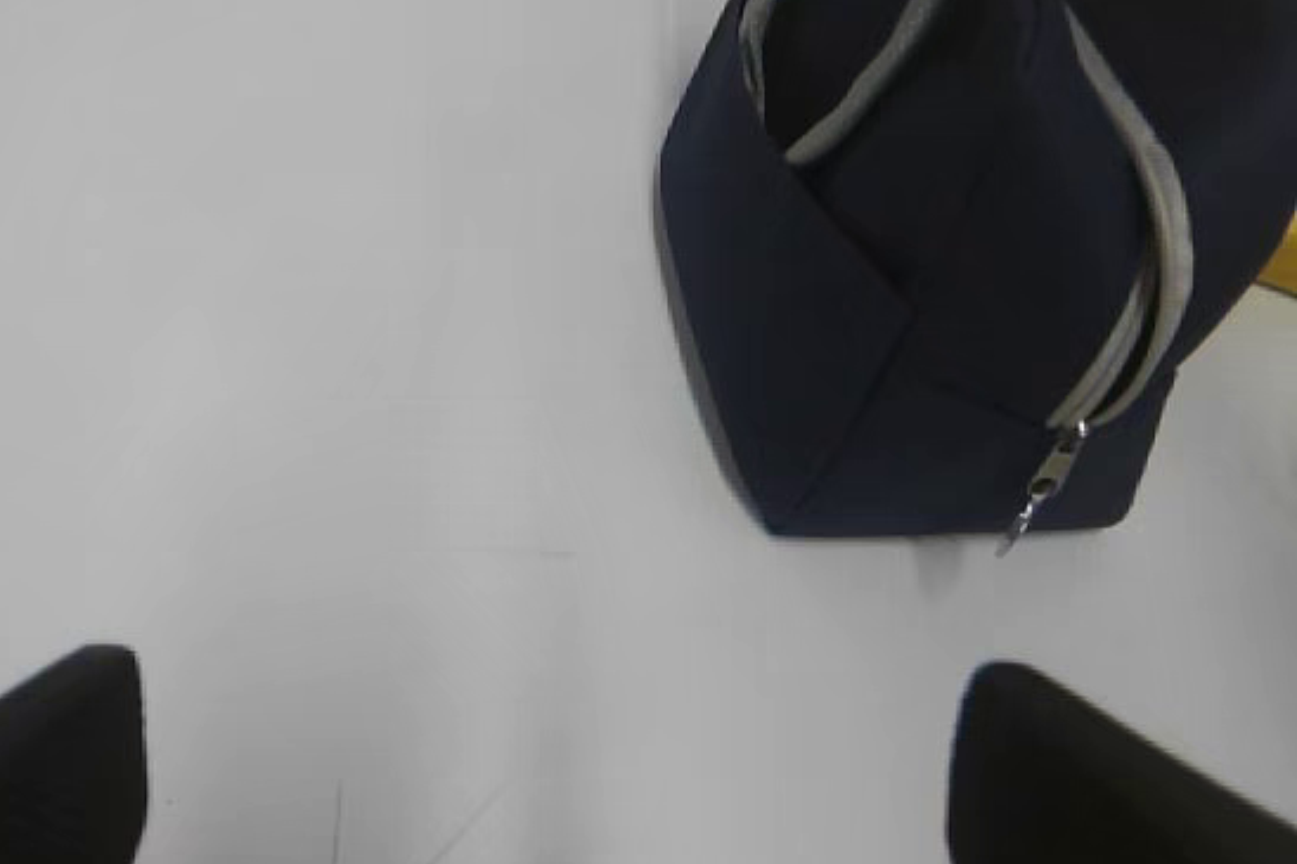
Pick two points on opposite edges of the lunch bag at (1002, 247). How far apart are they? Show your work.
Physical span ≈ 19.3 cm
Edge pixels: (656, 247), (1274, 247)
Span in pixels = 1274 - 656 = 618 px
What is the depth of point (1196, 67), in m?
0.28
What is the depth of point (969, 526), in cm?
34.6
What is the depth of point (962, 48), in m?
0.28
